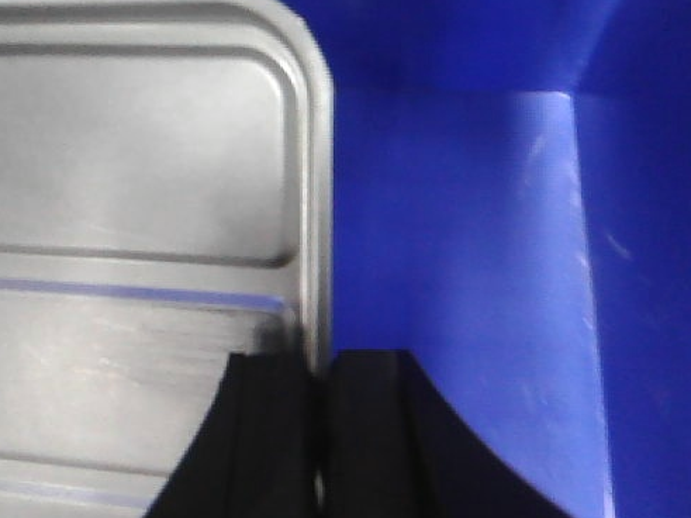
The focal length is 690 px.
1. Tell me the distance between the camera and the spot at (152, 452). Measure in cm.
about 13.0 centimetres
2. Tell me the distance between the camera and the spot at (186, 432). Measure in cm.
about 13.0 centimetres
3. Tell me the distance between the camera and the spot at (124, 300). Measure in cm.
about 13.1 centimetres
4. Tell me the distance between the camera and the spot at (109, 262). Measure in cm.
about 13.2 centimetres
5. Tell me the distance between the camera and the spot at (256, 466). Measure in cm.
about 8.5 centimetres
